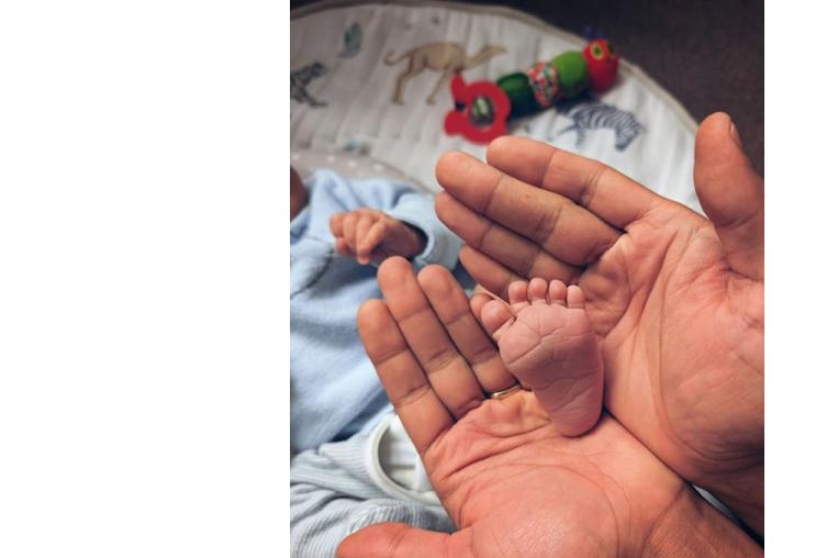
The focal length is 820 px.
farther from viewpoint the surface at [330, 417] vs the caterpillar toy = The caterpillar toy.
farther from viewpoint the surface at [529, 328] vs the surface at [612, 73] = The surface at [612, 73].
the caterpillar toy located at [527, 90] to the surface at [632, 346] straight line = 356 mm.
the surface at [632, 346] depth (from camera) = 474 mm.
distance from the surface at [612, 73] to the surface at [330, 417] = 402 mm.
